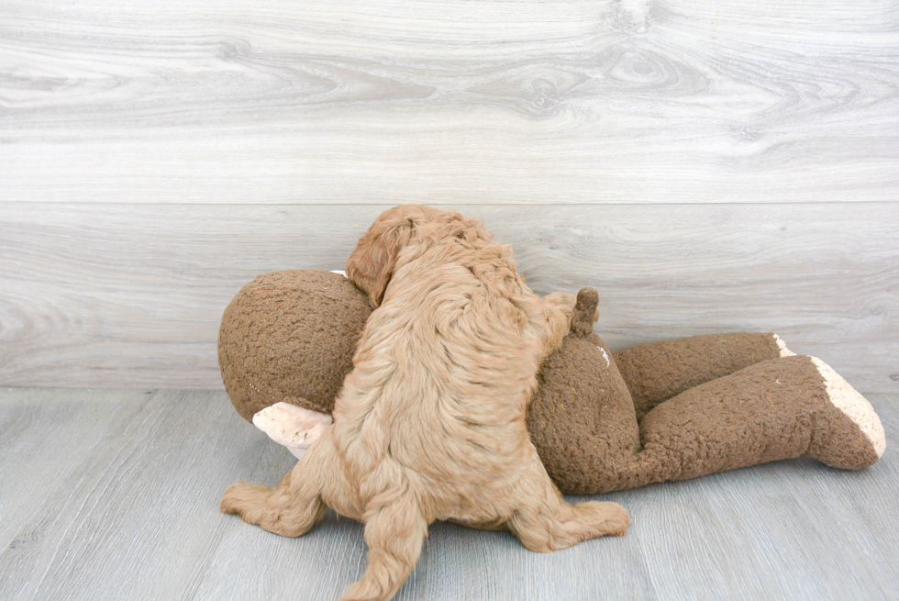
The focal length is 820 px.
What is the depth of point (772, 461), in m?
0.795
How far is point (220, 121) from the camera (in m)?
0.854
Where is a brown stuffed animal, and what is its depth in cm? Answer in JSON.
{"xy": [571, 398], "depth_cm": 74.2}
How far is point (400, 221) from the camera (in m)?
0.733
